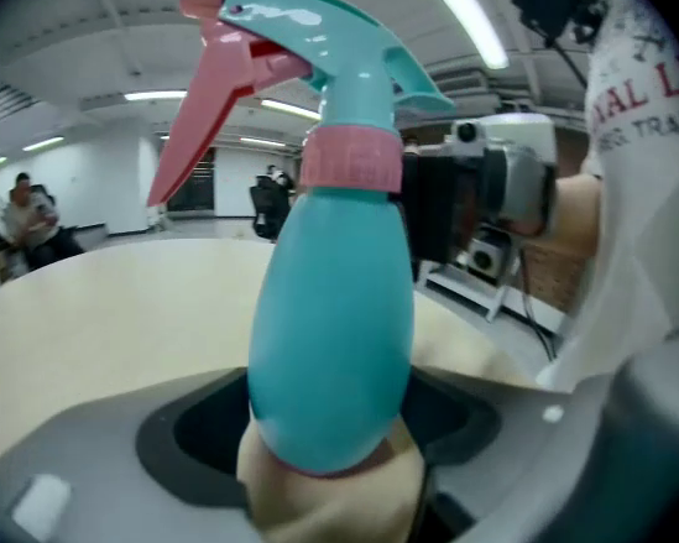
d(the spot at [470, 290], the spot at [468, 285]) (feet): 0.6
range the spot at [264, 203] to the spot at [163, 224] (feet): 12.1
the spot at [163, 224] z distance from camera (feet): 11.7
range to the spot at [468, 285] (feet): 7.6
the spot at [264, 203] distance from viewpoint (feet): 7.6
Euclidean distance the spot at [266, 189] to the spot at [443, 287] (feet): 9.2
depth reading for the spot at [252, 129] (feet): 13.7
